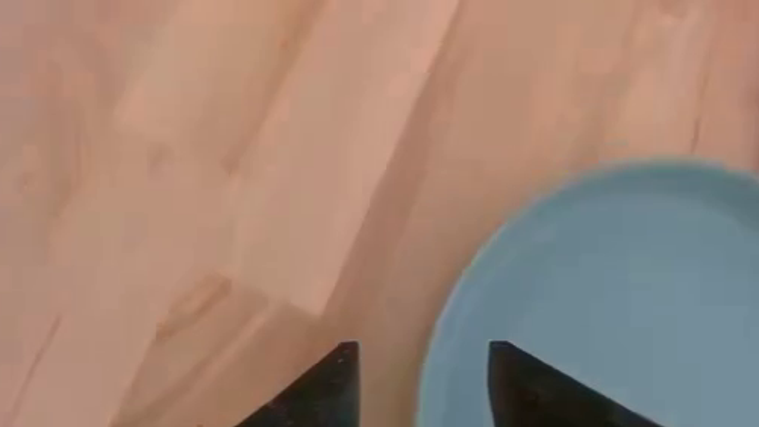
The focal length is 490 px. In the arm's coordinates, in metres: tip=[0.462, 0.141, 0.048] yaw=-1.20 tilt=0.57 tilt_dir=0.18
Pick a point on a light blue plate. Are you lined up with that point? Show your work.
Light blue plate: at (646, 349)
Spot straight below the gripper: (398, 363)
Offset right in the image ≈ 0.082 m
Offset up in the image ≈ 0.005 m
Image right, in the arm's axes = (cos(yaw), sin(yaw)) = (cos(-1.20), sin(-1.20)) = (0.362, -0.932)
Image up, in the arm's axes = (-sin(yaw), cos(yaw)) = (0.932, 0.362)
Move = offset right · image right + offset up · image up = 0.082 · (0.362, -0.932) + 0.005 · (0.932, 0.362) = (0.034, -0.075) m
Target = tip + move = (0.462, 0.141) + (0.034, -0.075) = (0.496, 0.066) m
Length of the move = √(0.034² + (-0.075)²) = 0.082 m
Lined up (within 0.02 m)? 0.082 ≥ 0.02, so no
